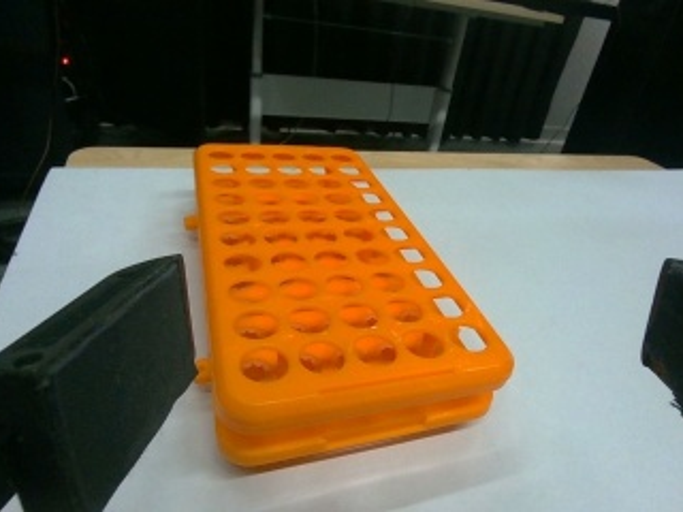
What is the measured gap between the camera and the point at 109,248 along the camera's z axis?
31.1 cm

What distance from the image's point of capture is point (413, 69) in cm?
214.0

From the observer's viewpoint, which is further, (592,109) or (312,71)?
(312,71)

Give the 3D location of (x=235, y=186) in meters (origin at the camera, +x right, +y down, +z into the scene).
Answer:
(-0.068, -0.045, 0.306)

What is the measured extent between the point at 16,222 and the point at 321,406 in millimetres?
1424

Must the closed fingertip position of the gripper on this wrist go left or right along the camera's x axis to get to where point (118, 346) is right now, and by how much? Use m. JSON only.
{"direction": "left", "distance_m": 0.050}

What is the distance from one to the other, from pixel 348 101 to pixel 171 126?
666 millimetres

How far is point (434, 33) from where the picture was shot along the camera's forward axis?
80.43 inches

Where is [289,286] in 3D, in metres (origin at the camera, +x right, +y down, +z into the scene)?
(-0.025, 0.015, 0.225)

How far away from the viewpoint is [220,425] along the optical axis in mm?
179

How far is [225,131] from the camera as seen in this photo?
2.160 metres

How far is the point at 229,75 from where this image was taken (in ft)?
6.726

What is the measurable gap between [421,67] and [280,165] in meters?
2.027

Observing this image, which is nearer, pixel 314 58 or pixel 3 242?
pixel 3 242

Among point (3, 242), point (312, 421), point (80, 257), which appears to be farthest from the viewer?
point (3, 242)

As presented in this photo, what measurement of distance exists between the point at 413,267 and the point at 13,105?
4.383ft

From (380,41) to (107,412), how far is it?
7.106 ft

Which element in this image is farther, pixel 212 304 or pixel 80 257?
pixel 80 257

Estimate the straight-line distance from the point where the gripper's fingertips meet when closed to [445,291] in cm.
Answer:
12.6

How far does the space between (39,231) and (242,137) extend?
1.903 metres

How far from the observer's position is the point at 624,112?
4.283 feet

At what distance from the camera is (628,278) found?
0.359 meters

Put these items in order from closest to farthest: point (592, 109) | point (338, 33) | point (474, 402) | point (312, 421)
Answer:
1. point (312, 421)
2. point (474, 402)
3. point (592, 109)
4. point (338, 33)

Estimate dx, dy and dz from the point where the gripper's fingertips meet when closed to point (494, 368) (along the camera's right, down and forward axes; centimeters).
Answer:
(4.8, 4.0, 8.1)

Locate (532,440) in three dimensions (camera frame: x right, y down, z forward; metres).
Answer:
(0.094, 0.090, 0.220)

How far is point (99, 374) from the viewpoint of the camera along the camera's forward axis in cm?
6.6

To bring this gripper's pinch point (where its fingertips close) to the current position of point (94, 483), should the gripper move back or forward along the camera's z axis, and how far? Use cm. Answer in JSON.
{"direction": "back", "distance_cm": 4.8}
